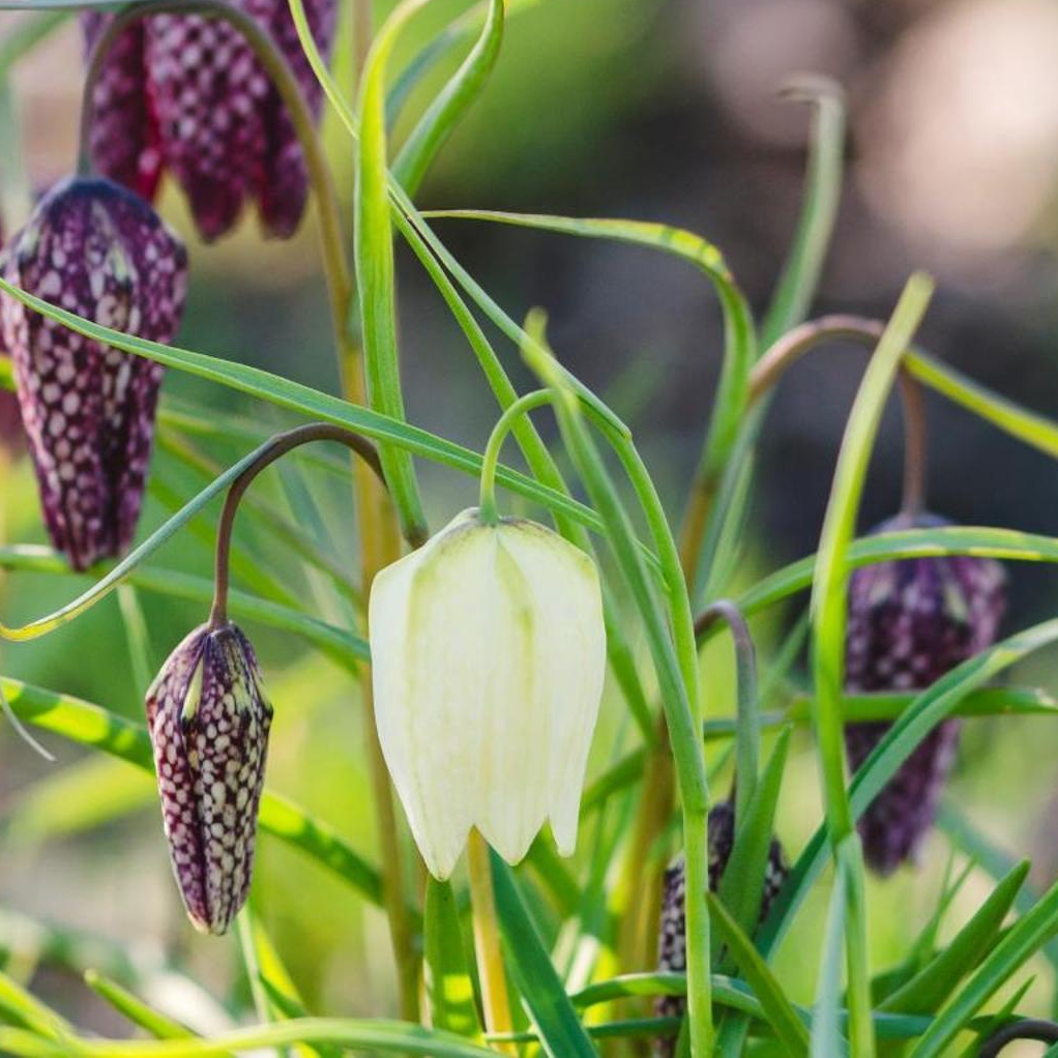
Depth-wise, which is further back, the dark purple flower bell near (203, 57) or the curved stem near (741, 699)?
That would be the dark purple flower bell.

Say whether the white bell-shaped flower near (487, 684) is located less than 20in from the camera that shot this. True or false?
true

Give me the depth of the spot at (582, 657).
The depth is 11.1in.

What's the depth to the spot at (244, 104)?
13.8in.

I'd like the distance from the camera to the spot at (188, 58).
About 13.7in.

